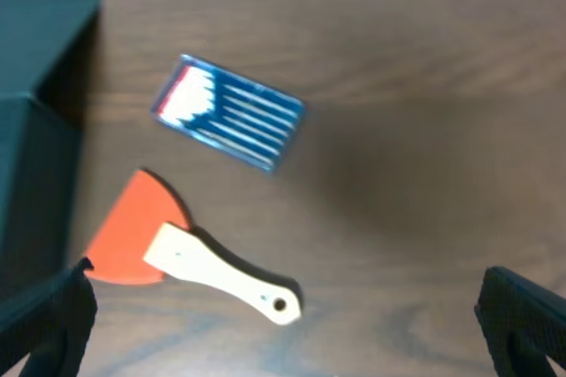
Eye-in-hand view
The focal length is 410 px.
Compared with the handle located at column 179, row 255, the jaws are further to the right in the image.
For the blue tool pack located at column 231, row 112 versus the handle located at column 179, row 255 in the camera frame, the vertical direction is up.
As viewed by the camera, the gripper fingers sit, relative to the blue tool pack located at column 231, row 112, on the right.
